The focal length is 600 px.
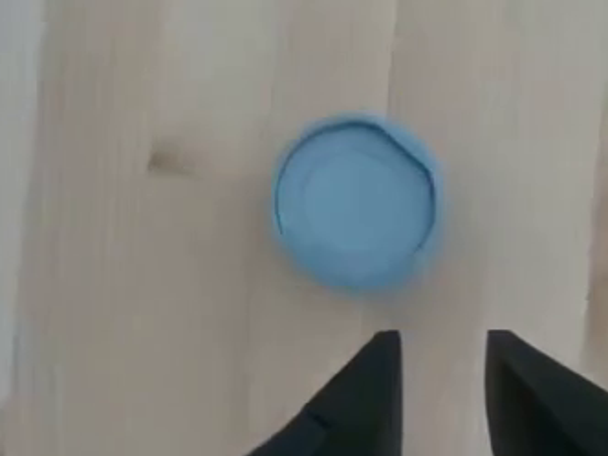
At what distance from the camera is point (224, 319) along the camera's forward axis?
0.813ft

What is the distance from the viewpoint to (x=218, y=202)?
0.824 feet

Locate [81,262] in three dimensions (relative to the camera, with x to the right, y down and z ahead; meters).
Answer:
(-0.089, 0.014, 0.254)

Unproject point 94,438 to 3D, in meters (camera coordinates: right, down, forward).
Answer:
(-0.084, 0.085, 0.249)

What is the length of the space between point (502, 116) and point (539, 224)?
0.159 feet

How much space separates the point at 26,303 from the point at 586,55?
0.25 metres

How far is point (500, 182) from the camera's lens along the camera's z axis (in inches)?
9.57

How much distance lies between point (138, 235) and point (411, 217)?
111 millimetres

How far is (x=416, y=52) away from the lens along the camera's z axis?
0.818ft

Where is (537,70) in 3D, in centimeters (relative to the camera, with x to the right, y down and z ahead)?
(10.0, -6.7, 24.5)

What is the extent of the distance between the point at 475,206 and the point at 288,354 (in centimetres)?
9.9

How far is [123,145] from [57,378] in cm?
9.8

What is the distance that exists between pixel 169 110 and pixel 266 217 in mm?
59

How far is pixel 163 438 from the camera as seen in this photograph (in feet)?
0.81

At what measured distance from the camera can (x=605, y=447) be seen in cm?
6.0

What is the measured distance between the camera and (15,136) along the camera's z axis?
25.9 centimetres

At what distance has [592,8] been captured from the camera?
245 mm

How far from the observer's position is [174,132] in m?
0.25
